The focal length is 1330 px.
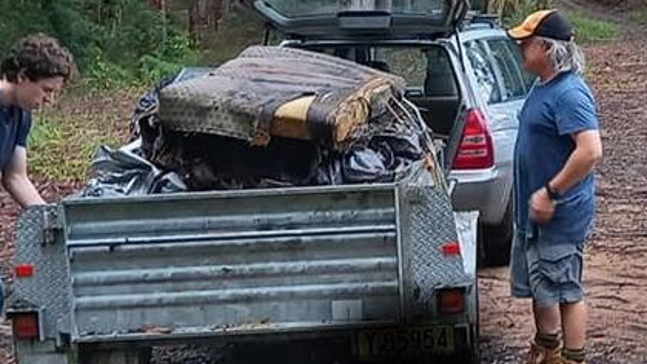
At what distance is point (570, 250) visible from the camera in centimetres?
593

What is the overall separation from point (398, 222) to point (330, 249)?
1.00ft

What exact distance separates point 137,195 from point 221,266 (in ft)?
1.80

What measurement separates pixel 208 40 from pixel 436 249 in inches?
1145

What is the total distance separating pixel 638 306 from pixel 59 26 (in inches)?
822

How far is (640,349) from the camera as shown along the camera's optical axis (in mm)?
6989

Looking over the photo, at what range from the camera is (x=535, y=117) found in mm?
5868

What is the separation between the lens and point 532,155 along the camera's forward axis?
591cm

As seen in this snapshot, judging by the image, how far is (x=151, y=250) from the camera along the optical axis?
5586 mm

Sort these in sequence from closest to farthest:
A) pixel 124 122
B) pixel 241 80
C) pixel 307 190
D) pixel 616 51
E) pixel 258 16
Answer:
pixel 307 190 < pixel 241 80 < pixel 258 16 < pixel 124 122 < pixel 616 51

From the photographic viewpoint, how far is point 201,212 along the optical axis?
5589 millimetres

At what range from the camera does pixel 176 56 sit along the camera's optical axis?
29477 millimetres

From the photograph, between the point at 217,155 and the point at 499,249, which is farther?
the point at 499,249

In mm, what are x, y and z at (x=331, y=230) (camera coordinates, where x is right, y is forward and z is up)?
(35, 5575, -203)

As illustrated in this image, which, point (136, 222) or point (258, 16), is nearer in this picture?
point (136, 222)

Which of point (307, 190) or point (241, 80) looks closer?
point (307, 190)

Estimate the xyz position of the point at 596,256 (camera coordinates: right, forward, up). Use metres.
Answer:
(1.90, 9.36, -0.52)

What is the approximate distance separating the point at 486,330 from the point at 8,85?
3150mm

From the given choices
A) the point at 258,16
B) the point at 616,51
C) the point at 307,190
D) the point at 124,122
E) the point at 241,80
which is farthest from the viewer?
the point at 616,51

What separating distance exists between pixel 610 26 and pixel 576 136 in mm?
34618

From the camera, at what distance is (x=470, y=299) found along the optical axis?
5794mm

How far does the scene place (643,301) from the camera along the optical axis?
8.05 meters

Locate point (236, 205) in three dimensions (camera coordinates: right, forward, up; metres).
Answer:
(-0.37, 5.57, -0.10)
